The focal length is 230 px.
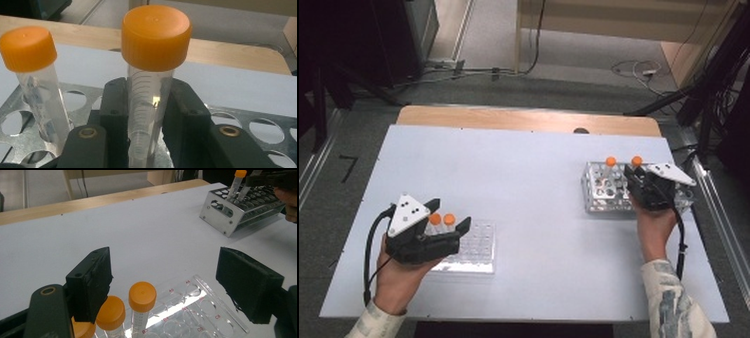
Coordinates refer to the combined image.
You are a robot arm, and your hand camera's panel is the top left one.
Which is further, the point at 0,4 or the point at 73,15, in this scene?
the point at 73,15

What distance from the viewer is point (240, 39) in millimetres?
1792

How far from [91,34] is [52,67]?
0.306 metres

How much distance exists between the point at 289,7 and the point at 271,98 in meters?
1.240

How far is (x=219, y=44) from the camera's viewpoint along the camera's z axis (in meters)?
0.388

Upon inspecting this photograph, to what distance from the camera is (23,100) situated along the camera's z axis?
0.137 m

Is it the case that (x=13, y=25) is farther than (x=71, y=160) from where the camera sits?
Yes

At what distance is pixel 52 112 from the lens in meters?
0.108

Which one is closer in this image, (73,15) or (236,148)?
(236,148)

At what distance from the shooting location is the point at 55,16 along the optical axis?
169.2 cm

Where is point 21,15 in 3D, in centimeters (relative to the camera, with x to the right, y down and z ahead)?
(-76.8, -41.6, 135.2)

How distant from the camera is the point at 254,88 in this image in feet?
0.933

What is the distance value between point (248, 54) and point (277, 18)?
2.083 metres

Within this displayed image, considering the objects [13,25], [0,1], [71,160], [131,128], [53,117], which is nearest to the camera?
[71,160]

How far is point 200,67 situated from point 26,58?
0.823ft

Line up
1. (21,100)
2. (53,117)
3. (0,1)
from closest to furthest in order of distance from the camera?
1. (53,117)
2. (21,100)
3. (0,1)

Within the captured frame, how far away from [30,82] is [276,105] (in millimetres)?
256

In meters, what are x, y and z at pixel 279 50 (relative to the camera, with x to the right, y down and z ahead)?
(0.917, -0.234, 1.718)

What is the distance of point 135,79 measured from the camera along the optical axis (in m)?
0.069

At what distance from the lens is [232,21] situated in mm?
2028

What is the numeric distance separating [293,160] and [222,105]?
135mm

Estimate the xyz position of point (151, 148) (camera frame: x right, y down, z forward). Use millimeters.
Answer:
(1, 26, 92)

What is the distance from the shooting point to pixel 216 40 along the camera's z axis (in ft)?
5.742
